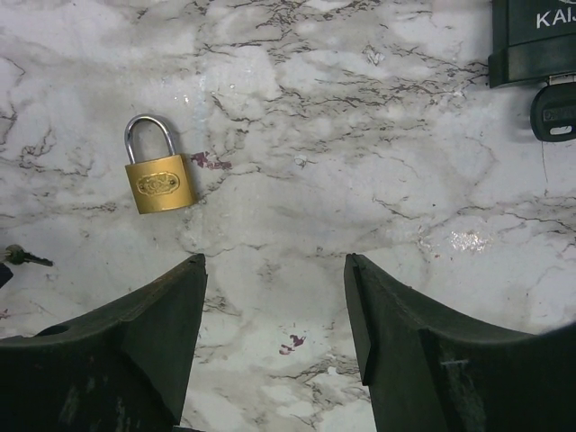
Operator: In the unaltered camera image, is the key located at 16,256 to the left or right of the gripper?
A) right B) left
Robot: B) left
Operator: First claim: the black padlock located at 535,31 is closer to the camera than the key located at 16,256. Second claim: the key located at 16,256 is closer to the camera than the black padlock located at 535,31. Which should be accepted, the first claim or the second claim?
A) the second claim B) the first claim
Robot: B) the first claim
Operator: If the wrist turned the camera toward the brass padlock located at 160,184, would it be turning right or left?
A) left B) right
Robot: A) left
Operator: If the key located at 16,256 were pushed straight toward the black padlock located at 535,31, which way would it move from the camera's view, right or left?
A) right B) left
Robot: A) right
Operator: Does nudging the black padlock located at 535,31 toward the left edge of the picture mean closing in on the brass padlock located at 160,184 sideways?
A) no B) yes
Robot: B) yes
